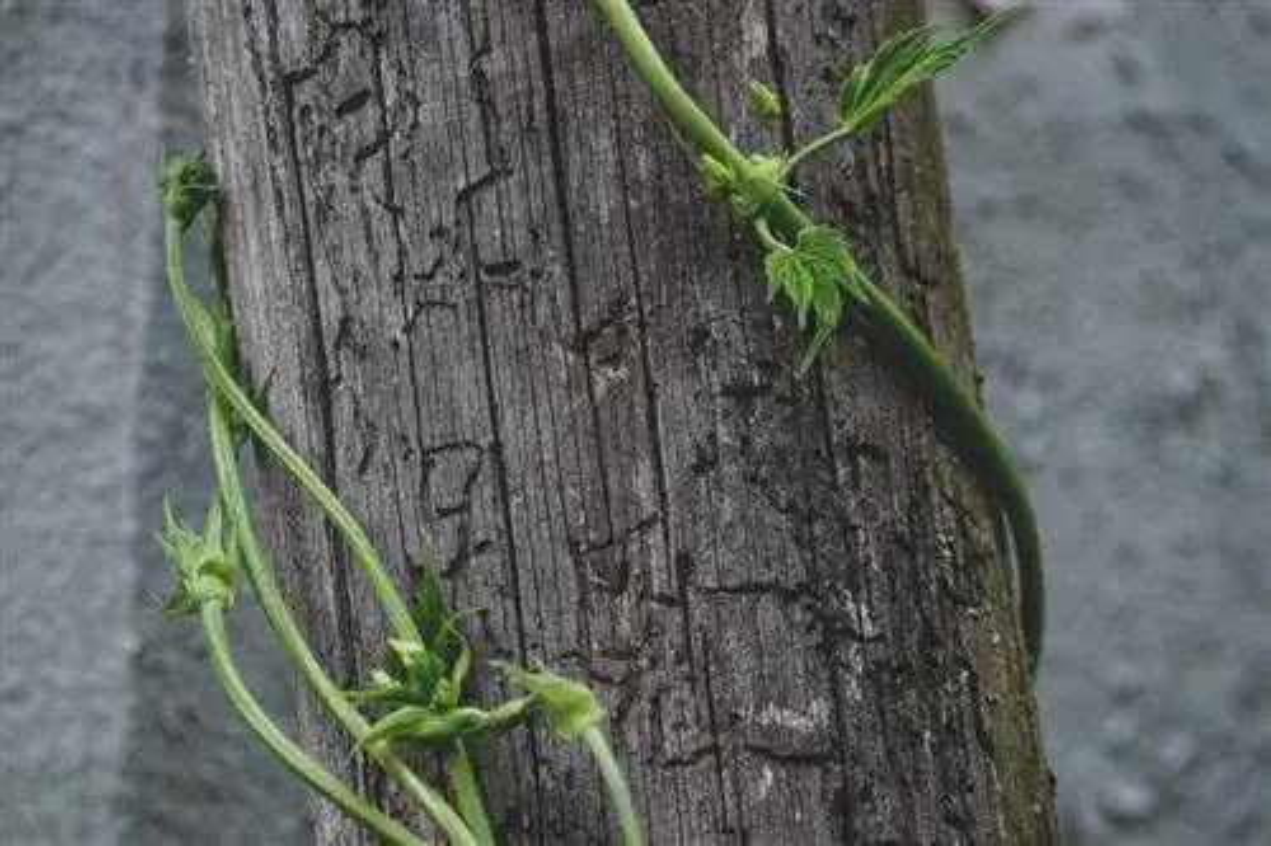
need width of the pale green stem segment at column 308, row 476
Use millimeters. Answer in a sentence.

The width of the pale green stem segment at column 308, row 476 is 3 mm.

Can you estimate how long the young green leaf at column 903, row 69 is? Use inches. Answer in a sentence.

In the real world, the longest dimension of the young green leaf at column 903, row 69 is about 1.5 in.

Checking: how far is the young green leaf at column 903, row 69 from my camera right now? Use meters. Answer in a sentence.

The camera sees the young green leaf at column 903, row 69 at a depth of 0.698 m.

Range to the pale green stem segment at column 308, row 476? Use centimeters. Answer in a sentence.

Relative to the camera, the pale green stem segment at column 308, row 476 sits at a depth of 72.1 cm.

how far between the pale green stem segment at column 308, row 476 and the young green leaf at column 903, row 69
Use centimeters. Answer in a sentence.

Taking depth into account, the pale green stem segment at column 308, row 476 and the young green leaf at column 903, row 69 are 14.6 cm apart.

